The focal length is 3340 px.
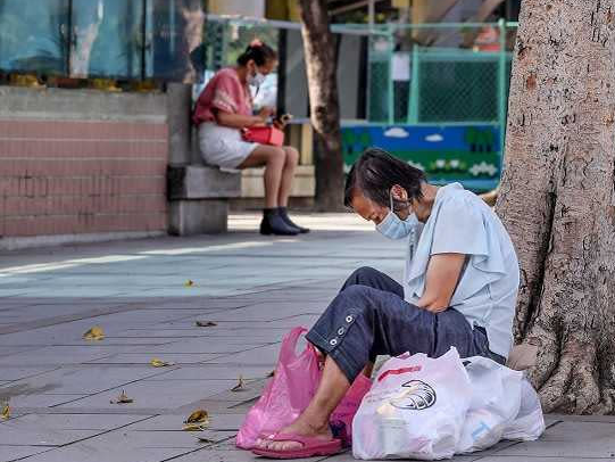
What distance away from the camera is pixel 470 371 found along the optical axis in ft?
35.6

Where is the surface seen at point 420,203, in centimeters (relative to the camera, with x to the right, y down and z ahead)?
(38, -9, 1128)

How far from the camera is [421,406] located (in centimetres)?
1043

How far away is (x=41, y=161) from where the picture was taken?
26724 millimetres

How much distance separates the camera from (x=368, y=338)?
10.8m

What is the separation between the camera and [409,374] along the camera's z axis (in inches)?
416

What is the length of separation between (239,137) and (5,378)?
1504 cm

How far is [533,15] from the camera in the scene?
12752 millimetres

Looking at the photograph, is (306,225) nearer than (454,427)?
No

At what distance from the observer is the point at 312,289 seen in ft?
67.7

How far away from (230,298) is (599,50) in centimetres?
739

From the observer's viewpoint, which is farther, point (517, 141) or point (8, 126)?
point (8, 126)

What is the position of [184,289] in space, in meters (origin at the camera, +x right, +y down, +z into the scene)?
(-0.77, 0.37, 20.83)

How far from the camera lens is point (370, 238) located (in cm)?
2964

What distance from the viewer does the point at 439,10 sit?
204ft

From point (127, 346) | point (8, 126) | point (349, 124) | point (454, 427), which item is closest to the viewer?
point (454, 427)

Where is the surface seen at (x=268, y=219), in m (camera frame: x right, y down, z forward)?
(-0.34, -0.11, 29.67)

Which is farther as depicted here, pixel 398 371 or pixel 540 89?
pixel 540 89

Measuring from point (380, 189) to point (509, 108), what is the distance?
1.91 metres

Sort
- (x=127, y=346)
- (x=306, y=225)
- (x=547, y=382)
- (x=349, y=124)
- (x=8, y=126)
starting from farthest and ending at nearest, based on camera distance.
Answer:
(x=349, y=124), (x=306, y=225), (x=8, y=126), (x=127, y=346), (x=547, y=382)

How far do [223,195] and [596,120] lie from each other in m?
17.2

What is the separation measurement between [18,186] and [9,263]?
2.03 metres

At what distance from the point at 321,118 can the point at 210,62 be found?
3.17 meters
